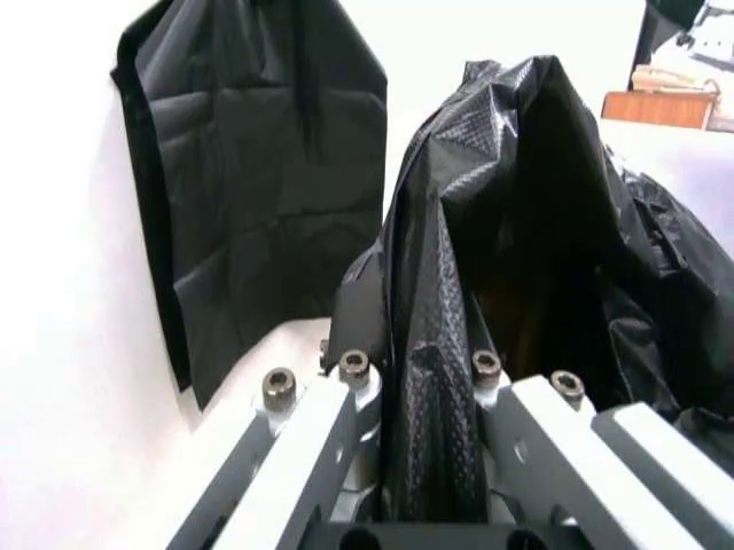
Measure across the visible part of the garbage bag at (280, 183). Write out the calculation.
Real size ≈ 28.5 cm
Edges: (140, 211), (383, 164)
Apparent size = √((383 - 140)² + (211 - 164)²) = 248 px
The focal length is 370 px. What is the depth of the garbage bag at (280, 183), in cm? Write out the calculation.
Depth = focal length · real size / apparent size = 370 · 28.5 / 248 = 42.5 cm
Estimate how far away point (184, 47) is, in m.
0.322
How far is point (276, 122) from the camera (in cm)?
43.2
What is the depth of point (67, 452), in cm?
36.3
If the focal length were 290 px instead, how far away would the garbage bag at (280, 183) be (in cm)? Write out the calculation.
Depth = focal length · real size / apparent size = 290 · 28.5 / 248 = 33.3 cm
